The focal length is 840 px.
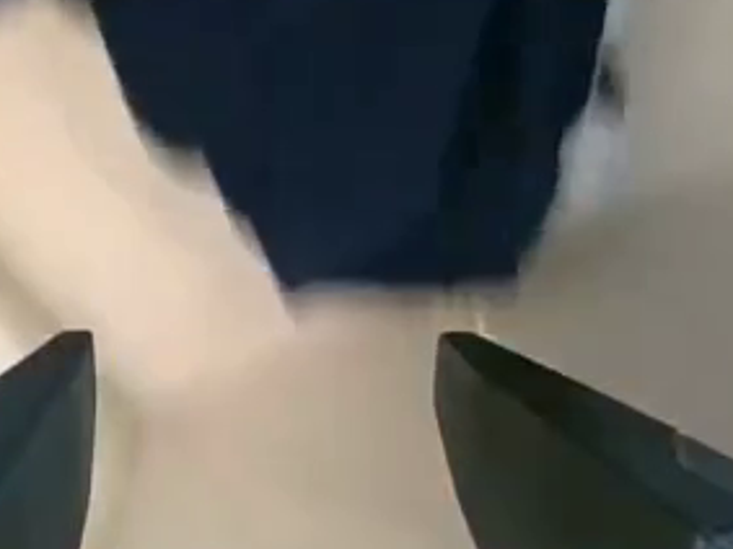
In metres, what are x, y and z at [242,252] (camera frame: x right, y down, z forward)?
(-0.044, -0.008, 0.290)

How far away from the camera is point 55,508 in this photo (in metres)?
0.08

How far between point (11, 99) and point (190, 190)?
6.7 centimetres

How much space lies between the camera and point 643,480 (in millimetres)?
74

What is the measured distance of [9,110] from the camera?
0.858ft

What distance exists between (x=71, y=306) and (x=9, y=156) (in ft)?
0.22

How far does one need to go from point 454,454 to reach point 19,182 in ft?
0.73

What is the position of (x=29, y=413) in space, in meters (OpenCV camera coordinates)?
(-0.032, 0.013, 0.076)

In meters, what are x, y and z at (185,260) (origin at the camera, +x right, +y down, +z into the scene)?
(-0.065, -0.005, 0.295)

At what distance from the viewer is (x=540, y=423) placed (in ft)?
0.28

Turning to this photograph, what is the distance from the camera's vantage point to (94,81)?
0.834ft

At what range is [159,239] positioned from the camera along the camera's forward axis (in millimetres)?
290

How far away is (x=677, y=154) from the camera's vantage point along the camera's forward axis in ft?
0.86

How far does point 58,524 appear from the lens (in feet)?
0.27

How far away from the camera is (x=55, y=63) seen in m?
0.25

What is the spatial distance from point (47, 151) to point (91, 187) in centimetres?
2.0
